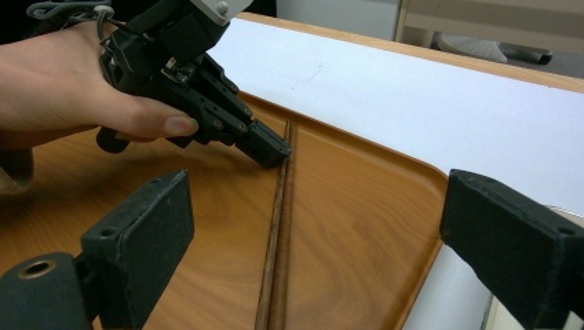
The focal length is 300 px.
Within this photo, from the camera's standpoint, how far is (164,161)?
26.3cm

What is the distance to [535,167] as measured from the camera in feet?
0.794

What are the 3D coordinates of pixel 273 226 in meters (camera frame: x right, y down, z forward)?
(-0.012, 0.042, 0.205)

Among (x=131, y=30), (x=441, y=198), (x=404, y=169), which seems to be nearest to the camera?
(x=131, y=30)

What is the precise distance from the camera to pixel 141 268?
0.068 meters

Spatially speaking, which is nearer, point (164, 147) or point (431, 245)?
point (431, 245)

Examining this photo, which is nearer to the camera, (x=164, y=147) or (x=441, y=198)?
(x=441, y=198)

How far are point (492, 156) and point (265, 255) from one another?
210mm

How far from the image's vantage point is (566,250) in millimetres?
61

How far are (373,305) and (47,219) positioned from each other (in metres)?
0.235

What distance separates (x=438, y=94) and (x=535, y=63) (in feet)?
6.036

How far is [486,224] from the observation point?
0.080 metres

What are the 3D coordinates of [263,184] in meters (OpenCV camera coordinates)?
(-0.022, 0.016, 0.237)

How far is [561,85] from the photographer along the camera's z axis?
14.59 inches

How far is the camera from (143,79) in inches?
6.78

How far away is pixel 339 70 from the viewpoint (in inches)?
15.34

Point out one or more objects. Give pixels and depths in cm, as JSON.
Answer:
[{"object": "chopsticks", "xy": [278, 206], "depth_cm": 21.8}]

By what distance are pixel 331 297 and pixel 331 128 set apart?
0.500ft
